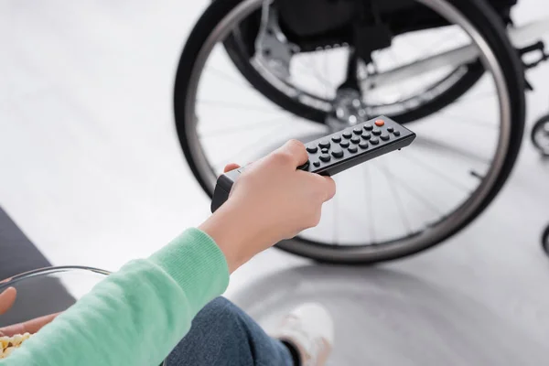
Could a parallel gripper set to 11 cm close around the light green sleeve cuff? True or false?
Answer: true
